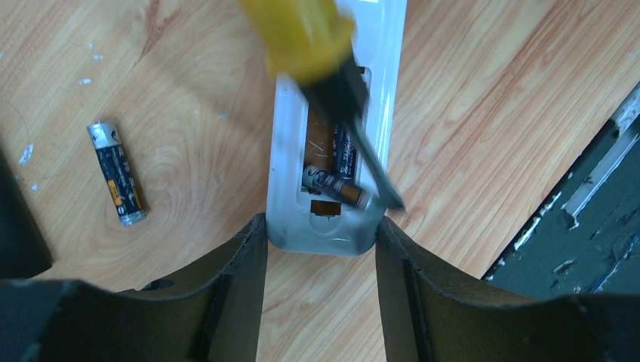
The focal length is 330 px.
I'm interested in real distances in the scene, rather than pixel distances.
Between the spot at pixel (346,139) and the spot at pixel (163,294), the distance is 0.086m.
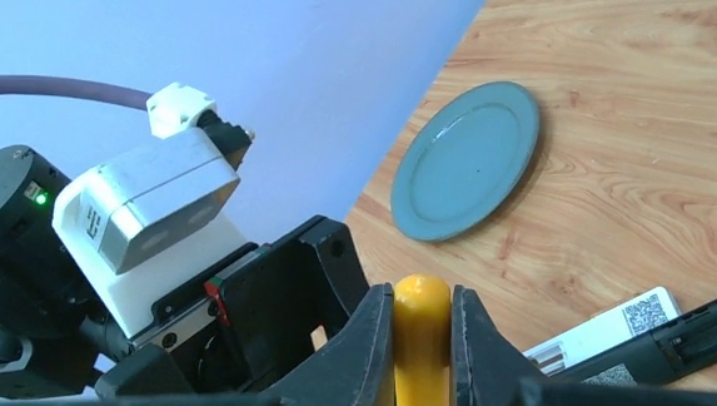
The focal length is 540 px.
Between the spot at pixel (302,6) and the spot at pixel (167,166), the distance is 0.643m.
